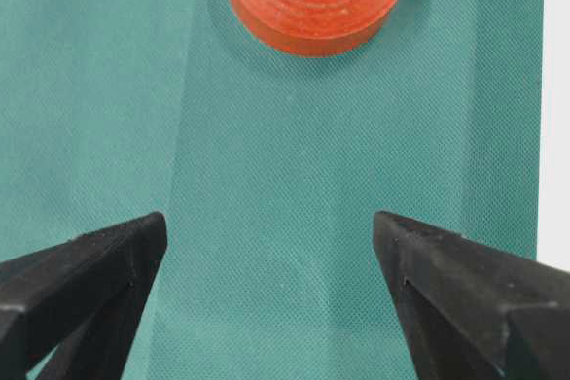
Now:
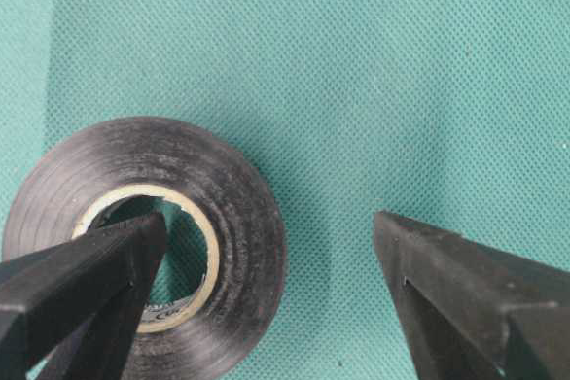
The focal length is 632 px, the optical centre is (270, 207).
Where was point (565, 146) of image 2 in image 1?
out of view
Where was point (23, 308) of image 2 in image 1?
on the gripper
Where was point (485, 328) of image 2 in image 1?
on the gripper
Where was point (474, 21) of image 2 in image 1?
out of view
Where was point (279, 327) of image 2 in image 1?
out of view
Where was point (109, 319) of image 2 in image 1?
on the gripper
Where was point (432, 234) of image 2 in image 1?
on the gripper
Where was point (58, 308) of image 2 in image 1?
on the gripper
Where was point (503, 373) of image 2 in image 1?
on the gripper
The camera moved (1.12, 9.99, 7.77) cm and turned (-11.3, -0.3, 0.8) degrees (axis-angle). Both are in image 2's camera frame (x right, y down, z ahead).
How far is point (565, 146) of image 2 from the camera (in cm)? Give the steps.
Same point in image 1: out of view, so can't triangulate
Depth ≈ 17.6 cm
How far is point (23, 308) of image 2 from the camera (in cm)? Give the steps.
Same point in image 1: it moves with the camera, so can't triangulate
Depth ≈ 8.8 cm
